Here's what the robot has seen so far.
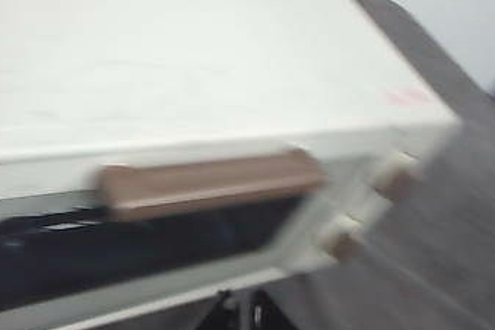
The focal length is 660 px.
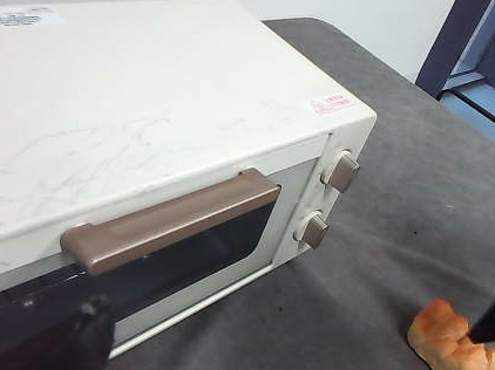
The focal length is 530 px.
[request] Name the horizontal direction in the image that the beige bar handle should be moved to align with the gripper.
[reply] right
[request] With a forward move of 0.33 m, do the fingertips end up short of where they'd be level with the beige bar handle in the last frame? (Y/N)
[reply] N
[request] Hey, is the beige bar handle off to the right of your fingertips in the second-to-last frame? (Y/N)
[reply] N
